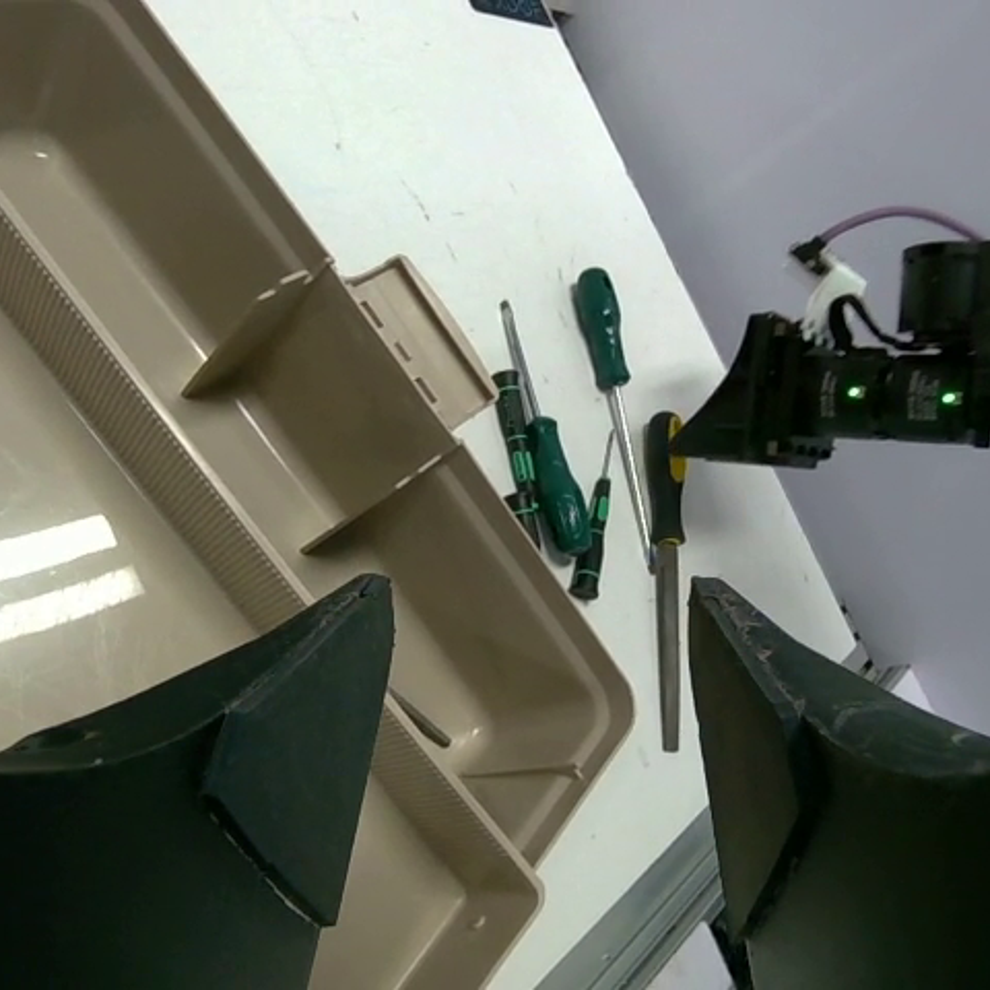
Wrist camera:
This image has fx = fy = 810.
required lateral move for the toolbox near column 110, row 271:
left
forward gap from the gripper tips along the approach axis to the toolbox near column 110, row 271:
268 millimeters
